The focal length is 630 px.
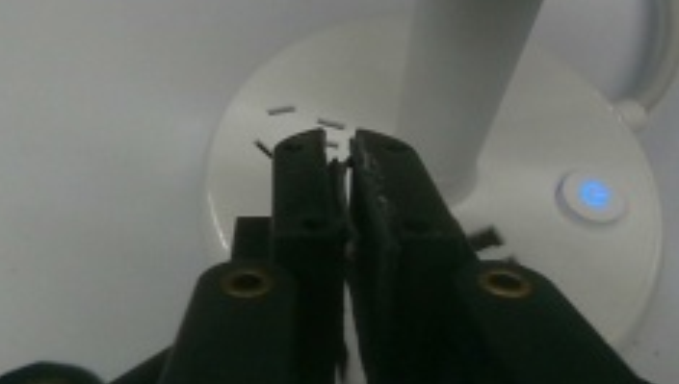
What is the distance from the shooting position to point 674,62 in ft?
0.715

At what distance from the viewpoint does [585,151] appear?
17.2 cm

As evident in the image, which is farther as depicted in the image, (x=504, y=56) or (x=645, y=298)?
(x=645, y=298)

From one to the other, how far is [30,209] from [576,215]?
6.07 inches

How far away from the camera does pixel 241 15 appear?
0.760 ft

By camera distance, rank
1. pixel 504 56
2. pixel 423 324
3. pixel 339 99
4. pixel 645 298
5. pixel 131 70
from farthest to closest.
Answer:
1. pixel 131 70
2. pixel 339 99
3. pixel 645 298
4. pixel 504 56
5. pixel 423 324

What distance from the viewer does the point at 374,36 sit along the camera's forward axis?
188 millimetres

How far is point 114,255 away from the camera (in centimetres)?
17.9

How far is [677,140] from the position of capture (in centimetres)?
21.4

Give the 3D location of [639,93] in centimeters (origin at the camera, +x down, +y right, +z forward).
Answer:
(-3.2, 9.6, 21.2)

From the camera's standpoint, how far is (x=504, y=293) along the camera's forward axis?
7.3cm

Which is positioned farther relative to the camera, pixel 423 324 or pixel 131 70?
pixel 131 70

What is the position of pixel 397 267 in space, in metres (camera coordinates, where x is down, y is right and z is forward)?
(0.009, 0.007, 0.075)

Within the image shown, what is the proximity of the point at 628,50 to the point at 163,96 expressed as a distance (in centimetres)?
16.8

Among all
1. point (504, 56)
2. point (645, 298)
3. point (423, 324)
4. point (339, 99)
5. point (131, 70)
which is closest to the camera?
point (423, 324)

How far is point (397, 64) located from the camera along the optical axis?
183 mm

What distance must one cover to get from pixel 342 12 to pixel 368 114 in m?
0.078

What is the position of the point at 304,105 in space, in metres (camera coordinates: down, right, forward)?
(-0.024, -0.010, 0.174)

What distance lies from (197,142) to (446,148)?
9.2 cm

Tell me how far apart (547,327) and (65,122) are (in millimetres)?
179

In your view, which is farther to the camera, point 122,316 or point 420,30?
point 122,316

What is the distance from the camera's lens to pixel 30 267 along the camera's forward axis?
0.576 feet
